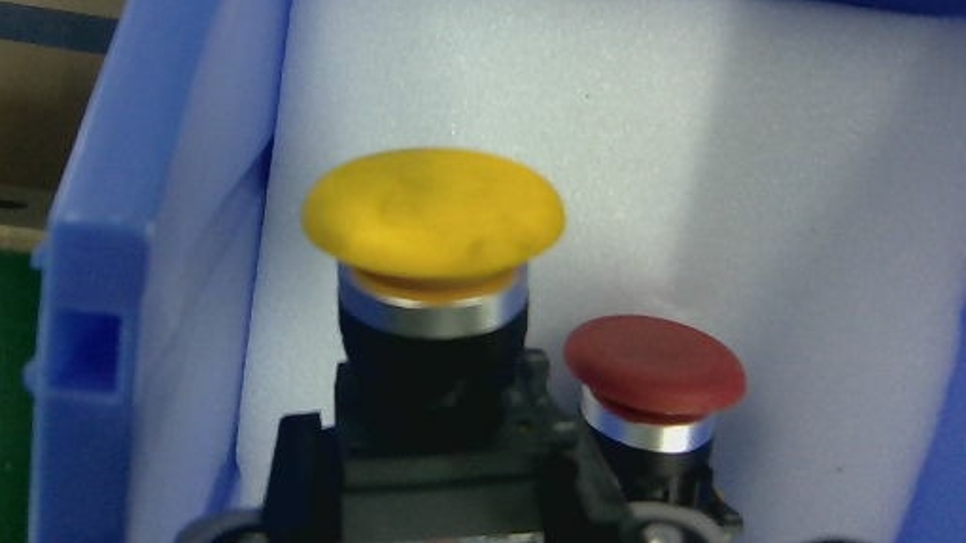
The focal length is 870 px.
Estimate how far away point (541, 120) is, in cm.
21.4
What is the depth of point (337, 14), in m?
0.208
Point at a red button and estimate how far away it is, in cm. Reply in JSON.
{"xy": [656, 371], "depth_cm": 19.3}
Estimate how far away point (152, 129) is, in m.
0.110
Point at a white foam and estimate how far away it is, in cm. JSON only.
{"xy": [749, 154], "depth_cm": 21.6}
